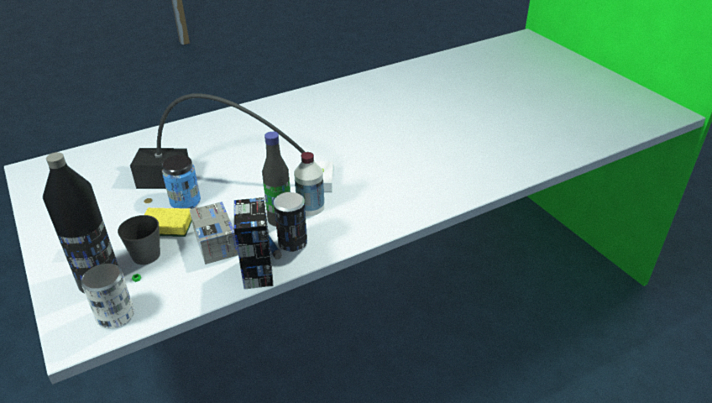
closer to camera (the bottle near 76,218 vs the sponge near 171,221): bottle
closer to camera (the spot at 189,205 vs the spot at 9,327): spot at 189,205
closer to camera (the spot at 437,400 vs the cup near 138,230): cup near 138,230
